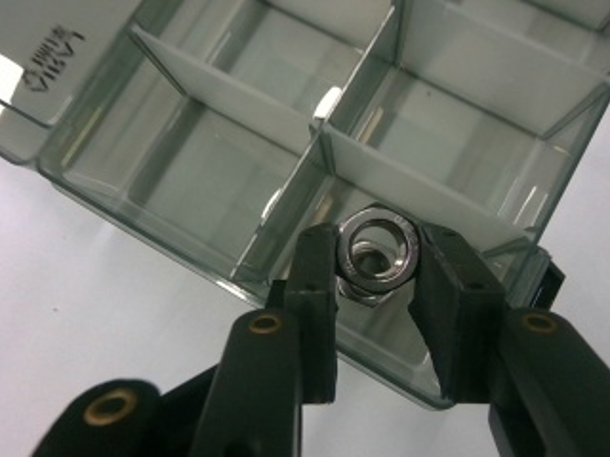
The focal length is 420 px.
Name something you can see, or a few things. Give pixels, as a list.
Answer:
- steel hex nut (376, 244)
- box (225, 94)

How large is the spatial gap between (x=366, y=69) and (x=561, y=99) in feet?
0.199

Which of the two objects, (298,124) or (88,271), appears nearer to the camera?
(298,124)

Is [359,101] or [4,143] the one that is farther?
[4,143]

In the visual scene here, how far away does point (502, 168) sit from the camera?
14.4 cm

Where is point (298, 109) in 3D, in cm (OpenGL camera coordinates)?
(-0.2, 4.5, -15.6)

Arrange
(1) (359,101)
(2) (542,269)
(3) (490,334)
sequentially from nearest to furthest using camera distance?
(3) (490,334)
(2) (542,269)
(1) (359,101)

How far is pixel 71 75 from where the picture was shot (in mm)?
153

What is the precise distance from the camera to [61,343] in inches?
6.17

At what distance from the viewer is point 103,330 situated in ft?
0.510

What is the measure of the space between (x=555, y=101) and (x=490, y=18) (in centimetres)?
5.2

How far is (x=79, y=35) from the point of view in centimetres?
15.6

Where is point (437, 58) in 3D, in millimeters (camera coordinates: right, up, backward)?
(45, 58, -136)

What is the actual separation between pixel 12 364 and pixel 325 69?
15.7 cm

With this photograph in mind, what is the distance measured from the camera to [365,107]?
152 mm

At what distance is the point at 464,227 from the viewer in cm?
12.4

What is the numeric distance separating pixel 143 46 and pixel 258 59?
1.80 inches

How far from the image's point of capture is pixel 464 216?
0.373 feet
